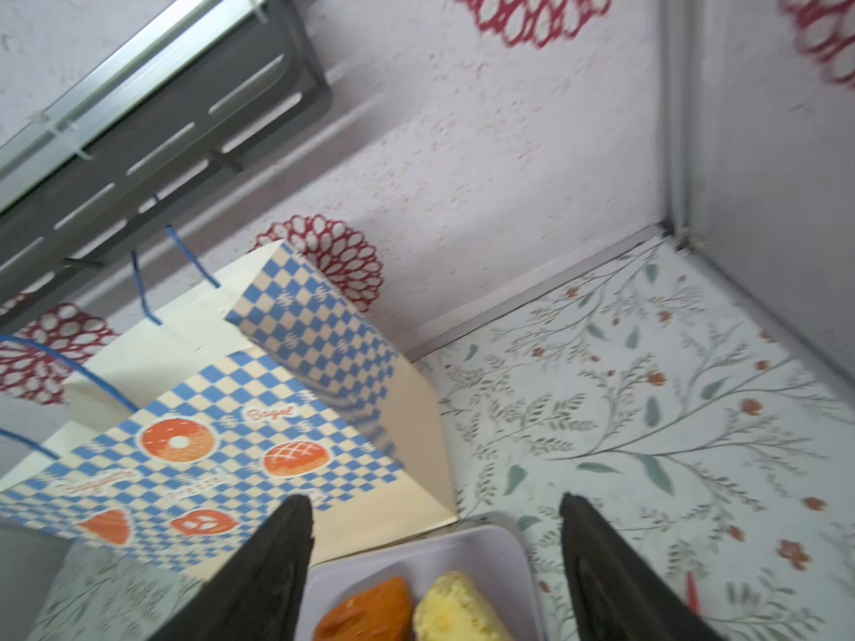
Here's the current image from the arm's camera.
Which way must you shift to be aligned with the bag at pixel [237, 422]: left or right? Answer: Left.
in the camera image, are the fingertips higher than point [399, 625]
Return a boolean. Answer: True.
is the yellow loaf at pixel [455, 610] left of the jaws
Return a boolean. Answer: False
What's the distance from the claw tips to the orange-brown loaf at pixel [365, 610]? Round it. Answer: 33 cm.
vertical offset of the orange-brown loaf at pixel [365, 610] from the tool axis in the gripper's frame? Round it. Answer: Down 30 cm.
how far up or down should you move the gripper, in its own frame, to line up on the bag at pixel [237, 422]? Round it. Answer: Down 9 cm.
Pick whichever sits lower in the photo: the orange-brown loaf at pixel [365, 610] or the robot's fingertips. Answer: The orange-brown loaf at pixel [365, 610].
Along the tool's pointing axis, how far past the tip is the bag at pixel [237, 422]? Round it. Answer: 13 cm.
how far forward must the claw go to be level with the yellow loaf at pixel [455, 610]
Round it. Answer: 9 cm.
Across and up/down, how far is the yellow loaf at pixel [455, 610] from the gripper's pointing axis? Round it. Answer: Right 2 cm and down 24 cm.
